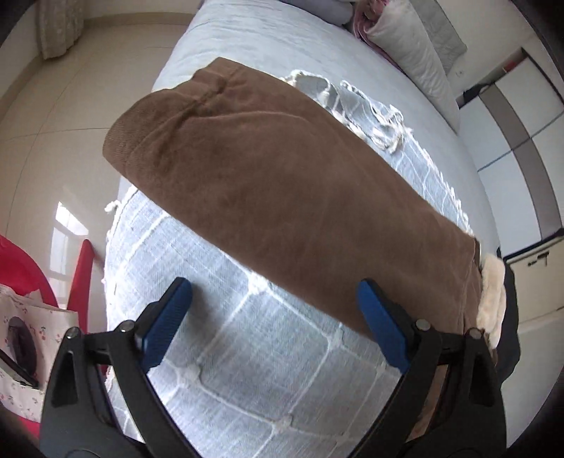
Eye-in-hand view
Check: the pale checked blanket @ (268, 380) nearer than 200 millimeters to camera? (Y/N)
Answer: Y
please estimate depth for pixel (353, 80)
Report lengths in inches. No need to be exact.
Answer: 12
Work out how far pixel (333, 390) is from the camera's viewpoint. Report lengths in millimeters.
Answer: 110
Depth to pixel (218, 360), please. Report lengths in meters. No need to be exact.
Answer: 0.09
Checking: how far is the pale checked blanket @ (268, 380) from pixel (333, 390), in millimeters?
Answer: 51
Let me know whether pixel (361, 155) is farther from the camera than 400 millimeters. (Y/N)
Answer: N
